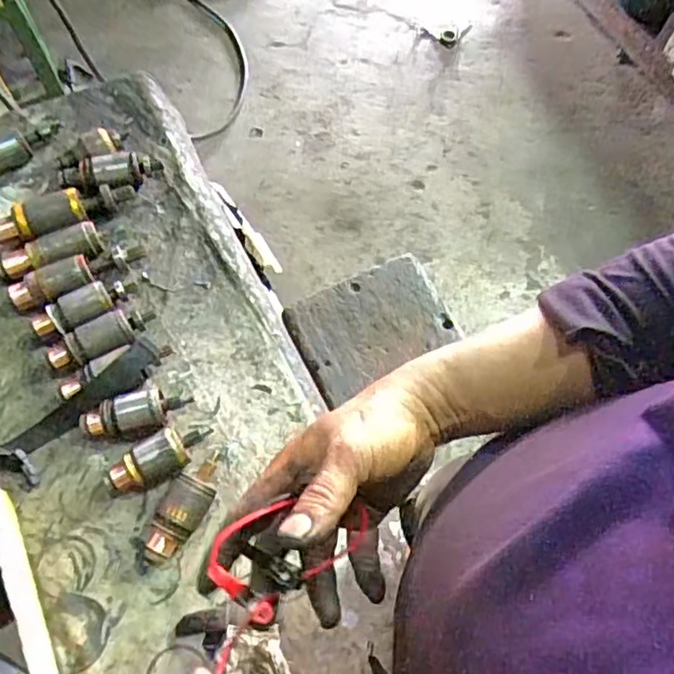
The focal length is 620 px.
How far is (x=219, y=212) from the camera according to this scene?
97.8 cm

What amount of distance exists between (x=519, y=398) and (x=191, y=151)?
0.814 metres

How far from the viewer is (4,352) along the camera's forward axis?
33.81 inches

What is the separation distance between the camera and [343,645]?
28.52 inches

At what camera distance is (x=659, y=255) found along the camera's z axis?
15.06 inches

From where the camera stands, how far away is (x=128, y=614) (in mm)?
726

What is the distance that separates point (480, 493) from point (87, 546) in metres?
0.592

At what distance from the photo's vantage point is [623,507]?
245 millimetres

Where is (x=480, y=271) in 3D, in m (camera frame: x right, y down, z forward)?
(0.359, -0.163, 1.541)

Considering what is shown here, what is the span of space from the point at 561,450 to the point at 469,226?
1.350 meters

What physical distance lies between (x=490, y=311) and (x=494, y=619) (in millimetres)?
1313

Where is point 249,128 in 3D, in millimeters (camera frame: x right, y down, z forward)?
(-242, -583, 1744)

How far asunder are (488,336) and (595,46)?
1823 millimetres

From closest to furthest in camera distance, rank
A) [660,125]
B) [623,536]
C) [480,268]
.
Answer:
[623,536] < [480,268] < [660,125]

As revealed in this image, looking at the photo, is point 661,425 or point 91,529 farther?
point 91,529

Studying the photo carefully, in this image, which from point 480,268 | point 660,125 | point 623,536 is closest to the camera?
point 623,536

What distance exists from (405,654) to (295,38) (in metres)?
1.875

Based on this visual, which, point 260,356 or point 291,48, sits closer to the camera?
point 260,356

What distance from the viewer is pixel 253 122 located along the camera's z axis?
175.4 cm

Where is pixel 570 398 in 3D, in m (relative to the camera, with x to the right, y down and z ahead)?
(0.145, 0.038, 0.382)

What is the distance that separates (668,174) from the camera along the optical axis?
1.694 metres

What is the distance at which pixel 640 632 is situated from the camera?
0.215 metres

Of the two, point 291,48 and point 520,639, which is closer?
point 520,639
